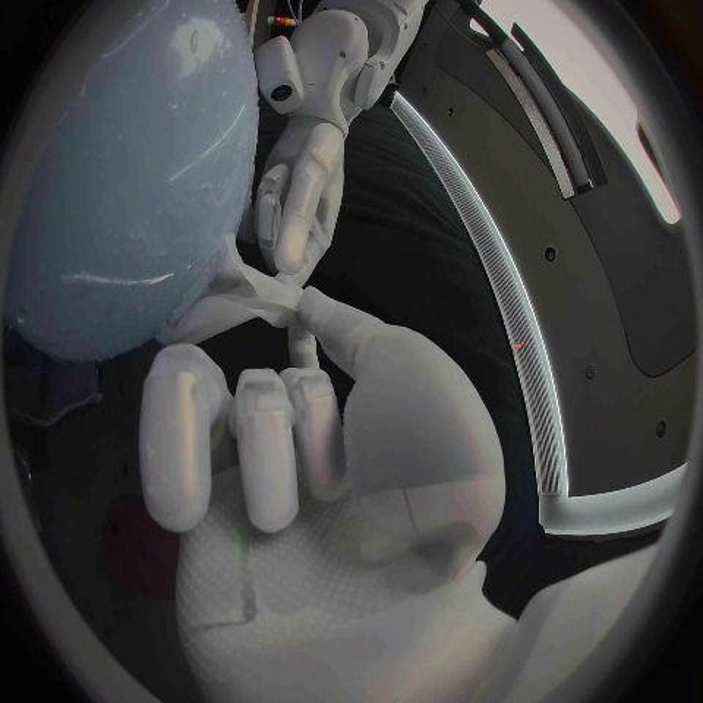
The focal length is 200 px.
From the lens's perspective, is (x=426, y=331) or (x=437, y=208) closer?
(x=426, y=331)

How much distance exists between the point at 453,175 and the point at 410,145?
1.620 feet

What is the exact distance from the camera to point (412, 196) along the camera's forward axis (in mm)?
1144

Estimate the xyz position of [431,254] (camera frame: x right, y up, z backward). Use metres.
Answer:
(0.501, 0.455, -1.050)

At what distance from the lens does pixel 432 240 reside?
1.09 m

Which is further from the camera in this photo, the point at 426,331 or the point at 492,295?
the point at 492,295

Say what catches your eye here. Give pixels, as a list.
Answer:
- mask (257, 300)

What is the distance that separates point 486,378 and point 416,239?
0.77m

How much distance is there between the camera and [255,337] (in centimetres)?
59.3

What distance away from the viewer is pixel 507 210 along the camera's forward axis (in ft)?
3.23

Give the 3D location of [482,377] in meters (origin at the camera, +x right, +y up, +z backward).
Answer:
(0.779, -0.121, -0.970)

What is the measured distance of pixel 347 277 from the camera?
2.575 ft

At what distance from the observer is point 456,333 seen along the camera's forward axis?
96.3cm

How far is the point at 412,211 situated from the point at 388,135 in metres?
0.88

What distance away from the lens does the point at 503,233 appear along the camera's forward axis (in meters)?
1.06

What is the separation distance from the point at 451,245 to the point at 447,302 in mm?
444

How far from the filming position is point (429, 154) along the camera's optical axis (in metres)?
1.44
